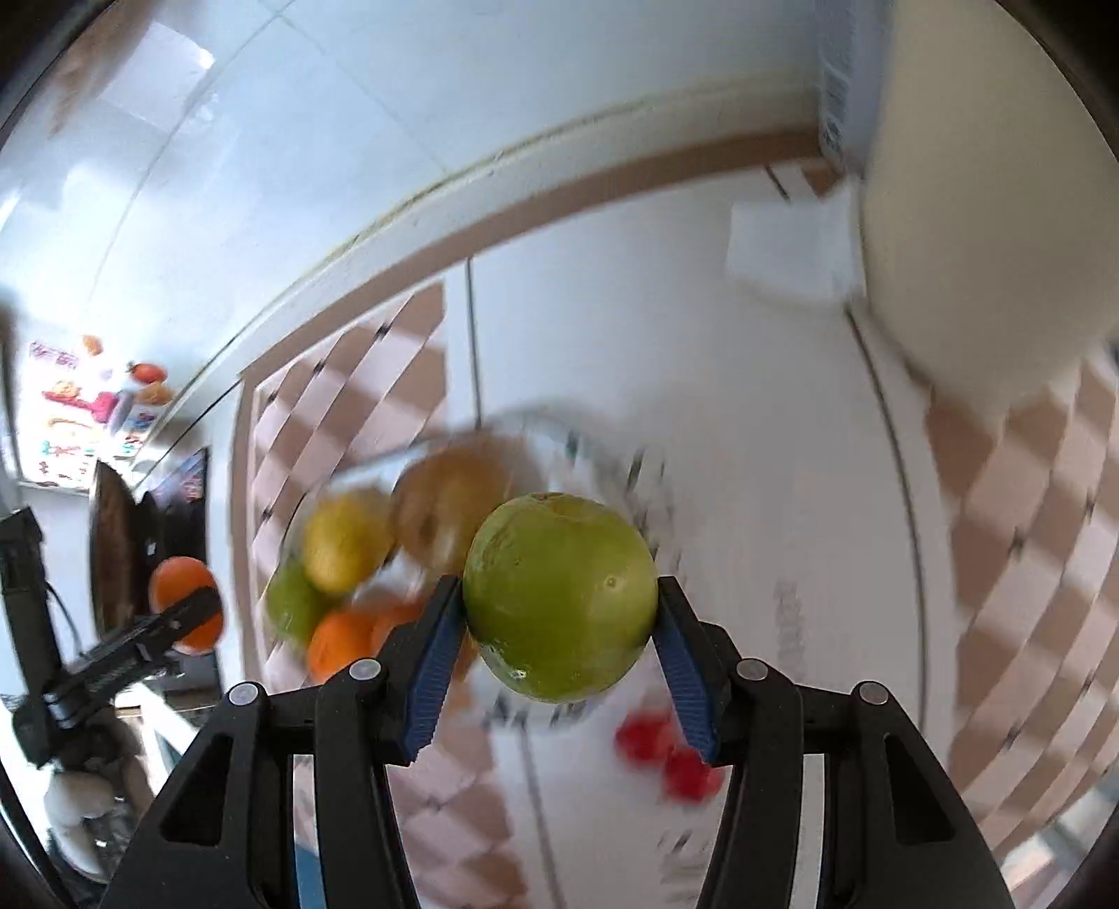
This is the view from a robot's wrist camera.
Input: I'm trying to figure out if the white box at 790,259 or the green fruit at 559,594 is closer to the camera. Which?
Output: The green fruit
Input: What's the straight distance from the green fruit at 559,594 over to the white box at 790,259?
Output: 21.6 cm
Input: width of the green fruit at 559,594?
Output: 5.0 cm
